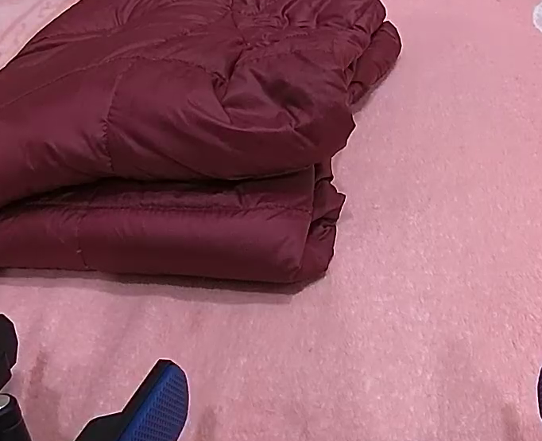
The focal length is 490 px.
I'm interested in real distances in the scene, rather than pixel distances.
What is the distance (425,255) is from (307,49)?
0.302ft

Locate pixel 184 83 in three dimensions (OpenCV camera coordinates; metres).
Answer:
(-0.032, -0.049, 0.173)

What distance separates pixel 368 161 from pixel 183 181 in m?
0.102

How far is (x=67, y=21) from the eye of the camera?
0.309 metres

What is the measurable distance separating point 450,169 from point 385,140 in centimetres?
4.3

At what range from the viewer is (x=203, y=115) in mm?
164

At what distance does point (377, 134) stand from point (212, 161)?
0.407ft

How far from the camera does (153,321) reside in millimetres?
181

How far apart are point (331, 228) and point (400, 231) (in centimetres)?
2.9

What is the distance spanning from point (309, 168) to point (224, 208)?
3.7 centimetres

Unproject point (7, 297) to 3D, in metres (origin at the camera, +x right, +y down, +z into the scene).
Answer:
(-0.125, 0.034, 0.207)

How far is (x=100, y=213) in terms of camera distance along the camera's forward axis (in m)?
0.188

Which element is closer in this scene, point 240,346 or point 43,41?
point 240,346

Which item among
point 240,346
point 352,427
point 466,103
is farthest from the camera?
point 466,103

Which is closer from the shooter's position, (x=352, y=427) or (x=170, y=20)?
(x=352, y=427)

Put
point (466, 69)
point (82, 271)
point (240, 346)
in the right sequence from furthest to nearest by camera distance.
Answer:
point (466, 69) → point (82, 271) → point (240, 346)

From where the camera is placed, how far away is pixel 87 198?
193 mm

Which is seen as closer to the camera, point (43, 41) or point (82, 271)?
point (82, 271)

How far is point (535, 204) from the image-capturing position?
0.198 metres

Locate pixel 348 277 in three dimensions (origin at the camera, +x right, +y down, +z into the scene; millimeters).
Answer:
(29, 21, 183)

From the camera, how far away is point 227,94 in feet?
0.555

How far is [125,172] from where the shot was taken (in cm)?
18.0

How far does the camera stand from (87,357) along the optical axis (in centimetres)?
17.2
